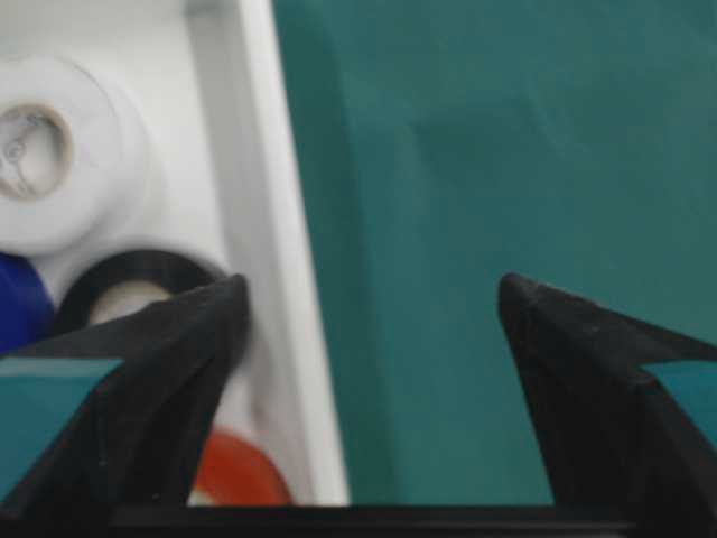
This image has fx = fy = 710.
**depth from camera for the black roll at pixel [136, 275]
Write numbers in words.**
Twenty-six centimetres

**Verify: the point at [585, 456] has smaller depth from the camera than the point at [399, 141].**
Yes

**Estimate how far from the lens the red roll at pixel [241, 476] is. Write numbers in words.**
Twenty-five centimetres

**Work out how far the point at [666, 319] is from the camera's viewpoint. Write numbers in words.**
Twenty-five centimetres

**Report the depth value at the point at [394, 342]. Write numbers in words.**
Twenty-six centimetres

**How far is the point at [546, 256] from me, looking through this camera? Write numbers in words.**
Twenty-six centimetres

